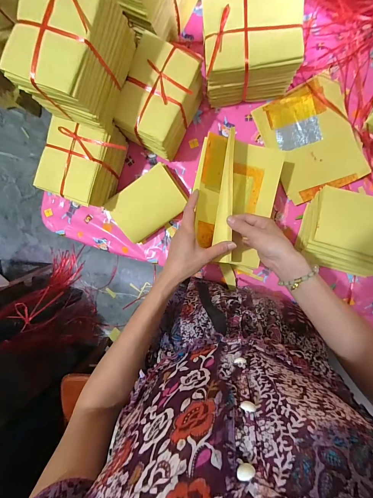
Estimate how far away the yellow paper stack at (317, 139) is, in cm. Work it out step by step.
Edges: (294, 88), (339, 188)
Real size ~ 23.8 cm
Apparent size = sqrt((339 - 294)**2 + (188 - 88)**2) = 110 px
Focal length ~ 250 px
Depth = focal length * real size / apparent size = 250 * 23.8 / 110 = 54.1 cm
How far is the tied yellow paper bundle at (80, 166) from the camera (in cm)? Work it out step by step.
Edges: (109, 127), (86, 206)
Real size ~ 17.6 cm
Apparent size = sqrt((109 - 86)**2 + (206 - 127)**2) = 82 px
Depth = focal length * real size / apparent size = 250 * 17.6 / 82 = 53.7 cm
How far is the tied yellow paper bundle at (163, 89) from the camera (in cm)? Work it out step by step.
Edges: (181, 46), (141, 146)
Real size ~ 22.4 cm
Apparent size = sqrt((181 - 141)**2 + (146 - 46)**2) = 108 px
Depth = focal length * real size / apparent size = 250 * 22.4 / 108 = 51.9 cm
